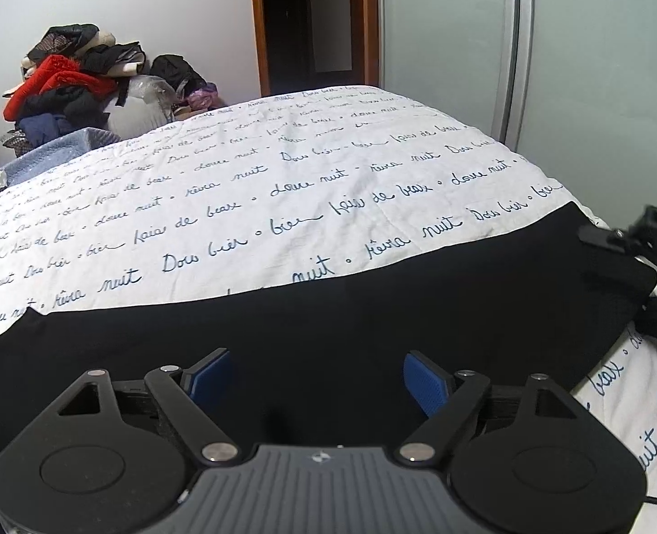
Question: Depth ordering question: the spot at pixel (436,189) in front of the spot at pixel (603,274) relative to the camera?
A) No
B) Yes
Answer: A) No

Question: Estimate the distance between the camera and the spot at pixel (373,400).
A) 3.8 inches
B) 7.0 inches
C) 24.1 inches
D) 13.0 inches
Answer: B) 7.0 inches

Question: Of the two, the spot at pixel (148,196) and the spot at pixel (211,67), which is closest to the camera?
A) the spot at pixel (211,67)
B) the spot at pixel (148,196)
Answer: B) the spot at pixel (148,196)

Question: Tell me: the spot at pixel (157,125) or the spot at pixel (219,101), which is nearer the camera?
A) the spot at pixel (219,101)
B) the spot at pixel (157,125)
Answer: B) the spot at pixel (157,125)

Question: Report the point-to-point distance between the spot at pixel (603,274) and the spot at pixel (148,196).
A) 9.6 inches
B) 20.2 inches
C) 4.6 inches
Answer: B) 20.2 inches

